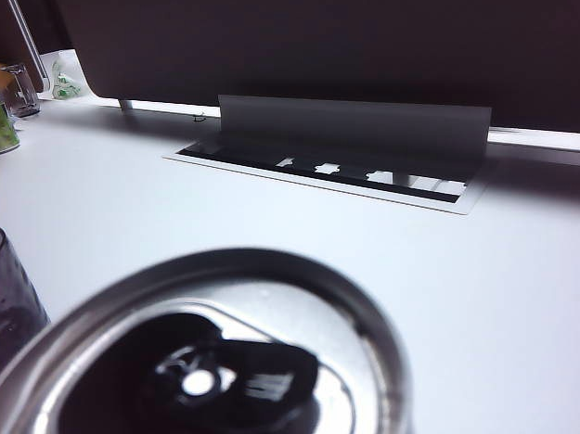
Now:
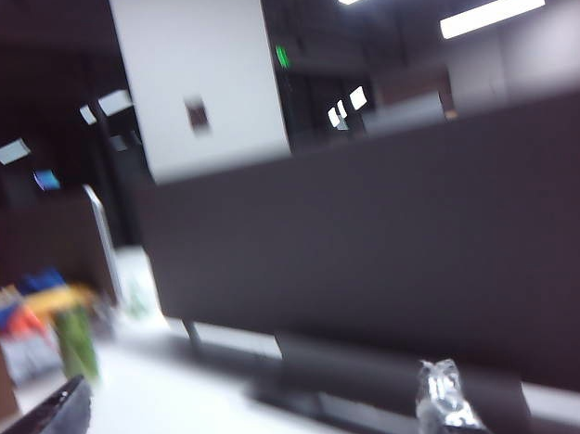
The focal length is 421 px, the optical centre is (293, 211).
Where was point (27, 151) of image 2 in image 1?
out of view
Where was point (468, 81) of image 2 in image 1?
out of view
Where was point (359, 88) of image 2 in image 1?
out of view
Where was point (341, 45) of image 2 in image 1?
out of view
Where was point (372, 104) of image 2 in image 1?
out of view
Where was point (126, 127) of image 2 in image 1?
out of view
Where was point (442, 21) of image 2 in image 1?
out of view
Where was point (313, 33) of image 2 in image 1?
out of view
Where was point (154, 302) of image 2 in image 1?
[83, 82]
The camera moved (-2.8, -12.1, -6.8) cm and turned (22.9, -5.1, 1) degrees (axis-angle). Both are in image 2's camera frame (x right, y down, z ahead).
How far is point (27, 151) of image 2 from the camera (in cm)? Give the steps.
Match in image 1: out of view, so can't triangulate
Estimated depth ≈ 389.8 cm
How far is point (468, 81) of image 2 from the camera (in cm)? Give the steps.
Match in image 1: out of view, so can't triangulate
Estimated depth ≈ 480.2 cm
